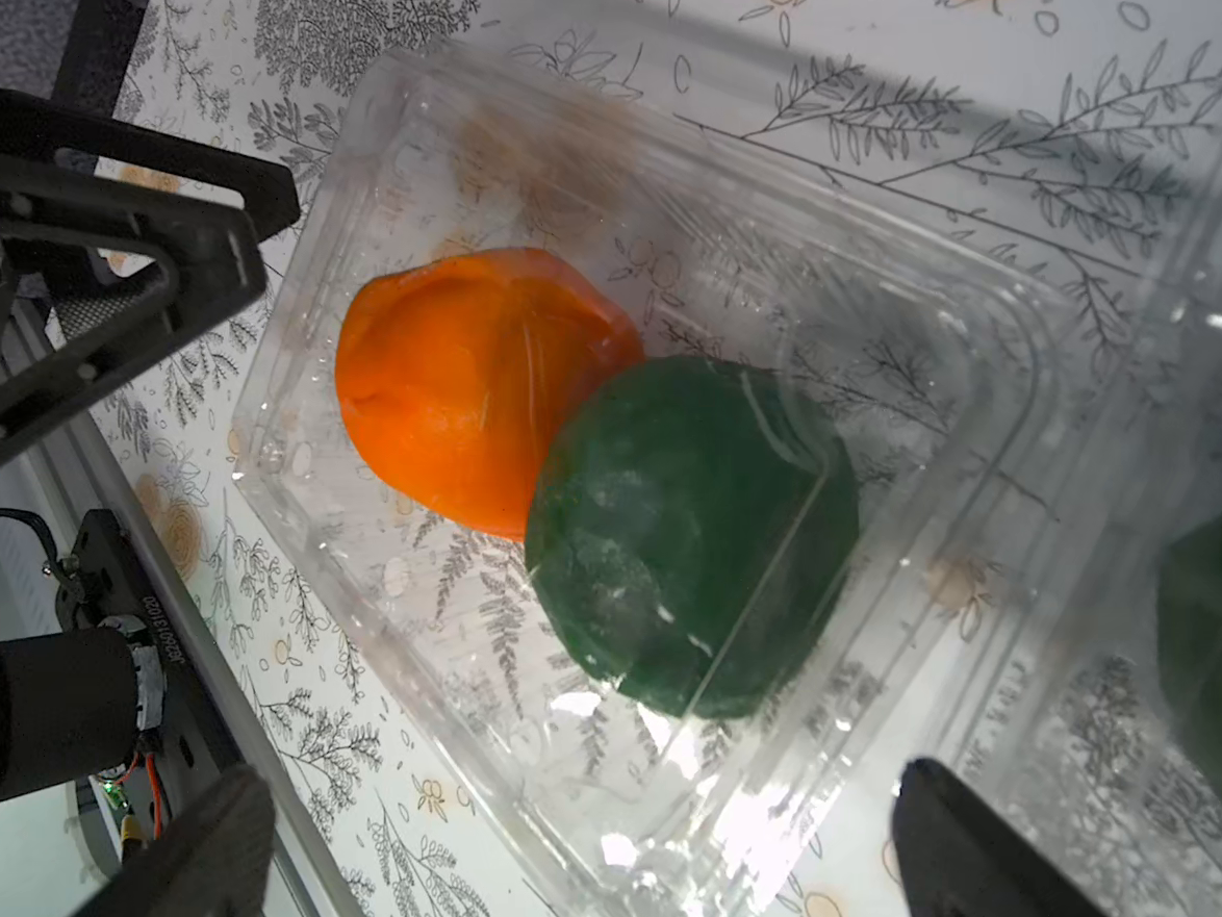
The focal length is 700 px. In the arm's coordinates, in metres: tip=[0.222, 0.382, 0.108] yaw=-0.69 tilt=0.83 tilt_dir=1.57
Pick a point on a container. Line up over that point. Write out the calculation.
Container: at (703, 855)
Going straight down, the gripper lands at: (799, 671)
Error right in the image ≈ -0.029 m
Error up in the image ≈ -0.047 m
Image right, in the arm's axes = (cos(yaw), sin(yaw)) = (cos(-0.69), sin(-0.69)) = (0.771, -0.637)
Image up, in the arm's axes = (-sin(yaw), cos(yaw)) = (0.637, 0.771)
Move = error right × image right + error up × image up = -0.029 × (0.771, -0.637) + (-0.047) × (0.637, 0.771) = (-0.052, -0.018) m
Goal = tip + move = (0.222, 0.382) + (-0.052, -0.018) = (0.170, 0.364) m
Length of the move = √((-0.052)² + (-0.018)²) = 0.055 m
Lined up already (within 0.02 m)? 0.055 ≥ 0.02, so no
